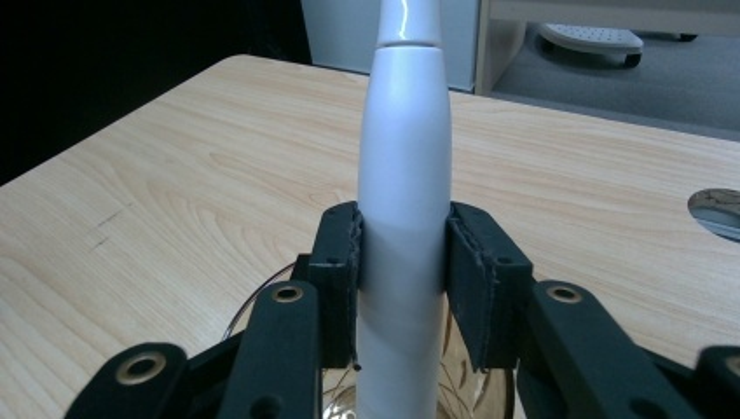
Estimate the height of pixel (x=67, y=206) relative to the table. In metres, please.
Its height is 0.000 metres.
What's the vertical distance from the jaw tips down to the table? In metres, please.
I'd estimate 0.109 metres.
